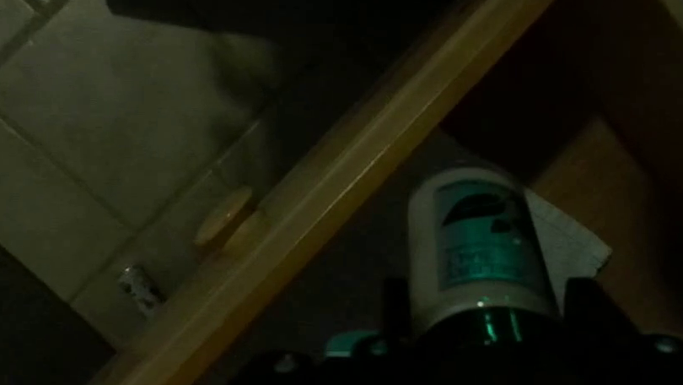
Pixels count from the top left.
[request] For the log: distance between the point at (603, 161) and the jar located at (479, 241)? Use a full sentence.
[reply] Going straight from the point at (603, 161) to the jar located at (479, 241) covers 31.1 cm.
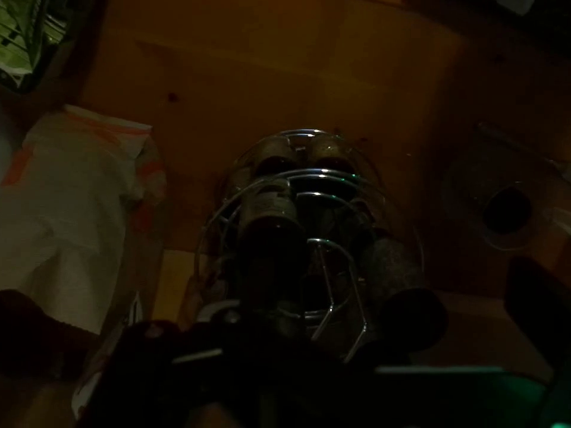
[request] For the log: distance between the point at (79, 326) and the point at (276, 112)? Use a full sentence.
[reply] Going straight from the point at (79, 326) to the point at (276, 112) covers 30.3 cm.
